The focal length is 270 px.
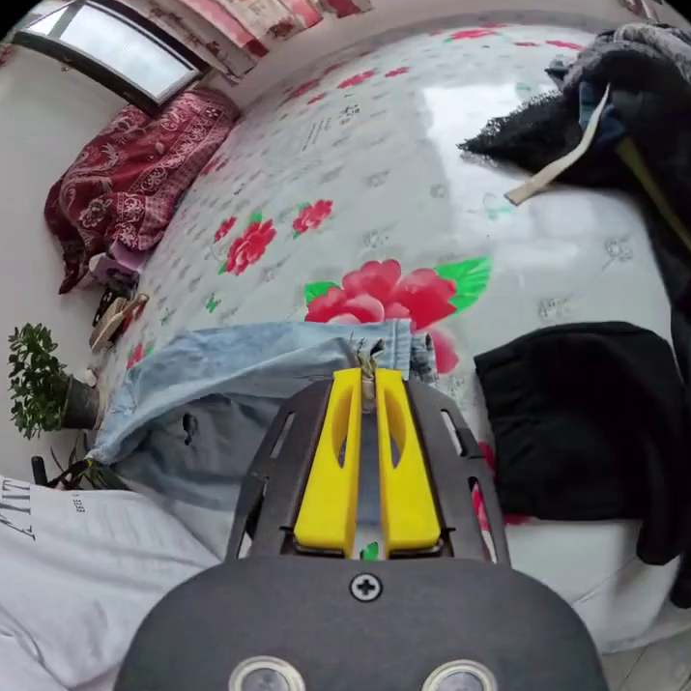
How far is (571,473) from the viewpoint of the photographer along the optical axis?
139mm

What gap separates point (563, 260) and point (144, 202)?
1.342m

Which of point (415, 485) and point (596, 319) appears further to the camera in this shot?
point (596, 319)

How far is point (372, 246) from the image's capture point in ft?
1.089

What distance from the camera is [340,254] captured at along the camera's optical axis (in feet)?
1.168

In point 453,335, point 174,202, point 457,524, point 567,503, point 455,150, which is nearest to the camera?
point 457,524

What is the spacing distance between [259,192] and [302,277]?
367mm

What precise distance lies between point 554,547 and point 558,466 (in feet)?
0.230

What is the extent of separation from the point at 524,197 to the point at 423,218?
4.86 inches

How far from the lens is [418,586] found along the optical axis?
3.8 cm

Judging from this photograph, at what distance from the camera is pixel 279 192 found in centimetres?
52.5

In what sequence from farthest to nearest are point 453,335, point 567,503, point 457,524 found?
1. point 453,335
2. point 567,503
3. point 457,524

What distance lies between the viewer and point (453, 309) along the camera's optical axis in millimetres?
248

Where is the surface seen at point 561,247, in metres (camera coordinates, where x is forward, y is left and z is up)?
(0.211, -0.210, 0.104)

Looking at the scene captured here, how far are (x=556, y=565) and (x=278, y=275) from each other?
1.560 ft

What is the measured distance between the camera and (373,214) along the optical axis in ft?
1.167

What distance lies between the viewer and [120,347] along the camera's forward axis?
0.812m

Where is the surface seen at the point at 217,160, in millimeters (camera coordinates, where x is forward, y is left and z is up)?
(980, 553, 813)

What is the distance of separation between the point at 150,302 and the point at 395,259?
80.3cm

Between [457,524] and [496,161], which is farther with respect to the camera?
[496,161]

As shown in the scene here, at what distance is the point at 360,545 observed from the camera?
0.205 m

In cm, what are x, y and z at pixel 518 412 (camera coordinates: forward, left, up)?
(17.2, -12.8, -4.6)

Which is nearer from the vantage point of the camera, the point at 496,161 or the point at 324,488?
the point at 324,488
